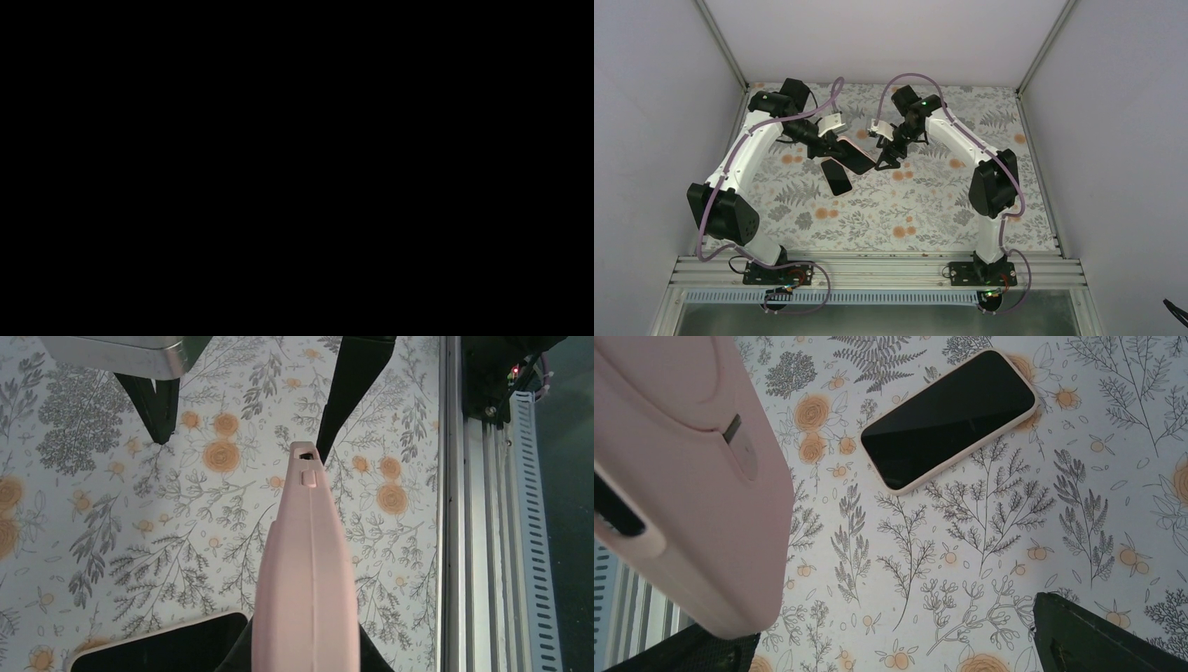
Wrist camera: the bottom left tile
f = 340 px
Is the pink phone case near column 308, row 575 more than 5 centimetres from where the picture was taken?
yes
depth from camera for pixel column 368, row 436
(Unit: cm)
42
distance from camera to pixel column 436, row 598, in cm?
37
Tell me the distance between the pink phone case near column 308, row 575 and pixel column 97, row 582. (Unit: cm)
31
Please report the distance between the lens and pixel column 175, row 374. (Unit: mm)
88
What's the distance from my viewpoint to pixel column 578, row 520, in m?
0.45
